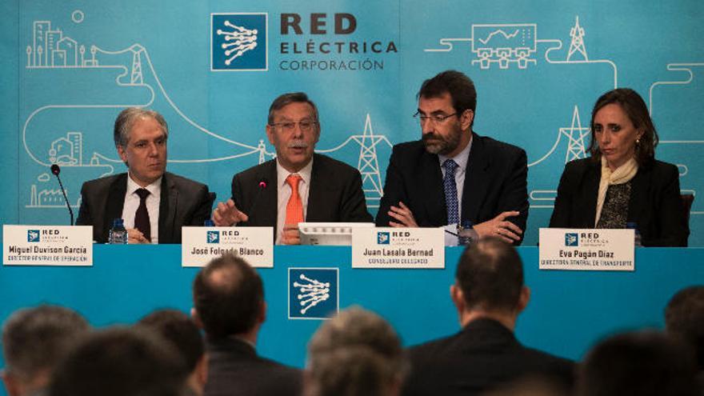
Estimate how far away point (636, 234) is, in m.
8.256
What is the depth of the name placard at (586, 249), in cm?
771.2
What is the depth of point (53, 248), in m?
8.178
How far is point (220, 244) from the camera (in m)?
7.937
